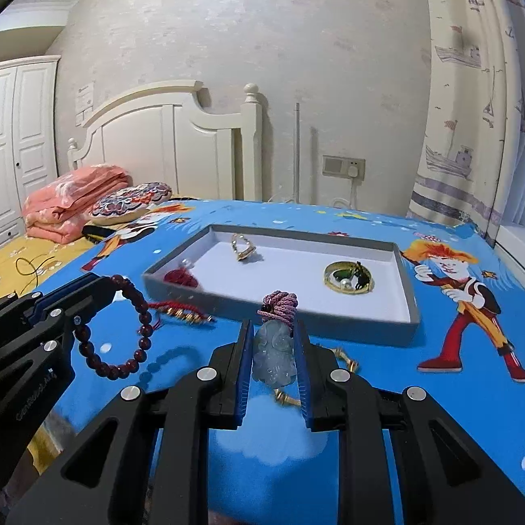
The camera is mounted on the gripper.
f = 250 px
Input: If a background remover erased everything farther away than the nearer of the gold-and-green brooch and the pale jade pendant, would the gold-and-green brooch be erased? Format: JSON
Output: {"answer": "yes"}
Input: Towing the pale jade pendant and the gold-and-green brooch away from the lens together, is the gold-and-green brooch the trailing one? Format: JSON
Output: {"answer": "no"}
